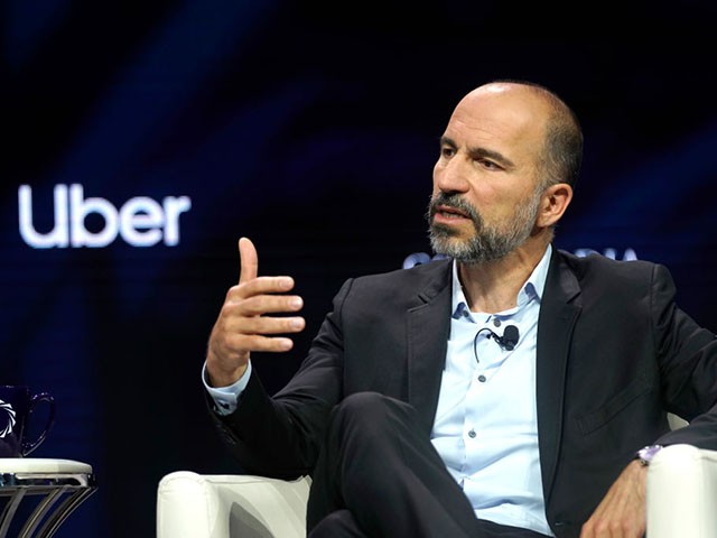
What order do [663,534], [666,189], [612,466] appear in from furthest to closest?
[666,189] > [612,466] > [663,534]

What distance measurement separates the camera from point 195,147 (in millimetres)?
8227

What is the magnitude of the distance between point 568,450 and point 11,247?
3509 mm

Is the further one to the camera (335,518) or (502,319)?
(502,319)

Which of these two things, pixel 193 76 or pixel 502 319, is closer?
pixel 502 319

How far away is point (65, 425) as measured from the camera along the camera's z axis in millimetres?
8266

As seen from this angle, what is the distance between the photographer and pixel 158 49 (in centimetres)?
827

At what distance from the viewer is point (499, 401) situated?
5129 mm

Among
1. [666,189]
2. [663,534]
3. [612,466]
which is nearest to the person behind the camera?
[663,534]

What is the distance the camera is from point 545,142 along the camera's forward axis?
5523mm

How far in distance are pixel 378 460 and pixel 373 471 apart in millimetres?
21

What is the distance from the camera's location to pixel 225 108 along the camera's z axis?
8.22 meters

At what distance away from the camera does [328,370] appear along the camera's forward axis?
18.0 ft

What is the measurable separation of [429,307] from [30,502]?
3.10 m

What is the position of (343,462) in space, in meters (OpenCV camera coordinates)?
(-0.02, 0.30, 4.45)

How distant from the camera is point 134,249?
27.1 feet

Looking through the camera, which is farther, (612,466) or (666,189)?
(666,189)

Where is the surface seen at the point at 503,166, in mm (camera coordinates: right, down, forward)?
(274, -194, 5414)

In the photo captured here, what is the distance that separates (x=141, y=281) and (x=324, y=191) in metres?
0.59

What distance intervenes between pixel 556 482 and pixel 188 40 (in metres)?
3.57

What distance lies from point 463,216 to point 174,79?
3.01 metres

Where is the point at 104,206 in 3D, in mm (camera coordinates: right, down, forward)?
(-726, -178, 8195)

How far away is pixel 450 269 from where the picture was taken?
5648mm
